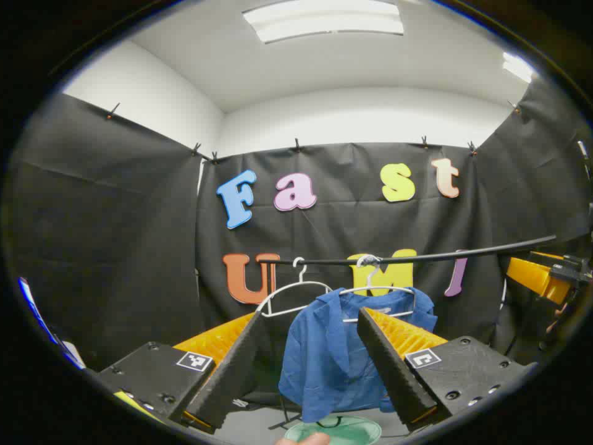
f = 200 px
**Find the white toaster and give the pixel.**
I don't see any white toaster in this image.

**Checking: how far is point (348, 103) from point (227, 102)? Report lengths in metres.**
approximately 1.42m

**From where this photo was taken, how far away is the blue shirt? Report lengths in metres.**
approximately 0.35m

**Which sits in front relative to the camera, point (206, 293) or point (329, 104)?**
point (206, 293)

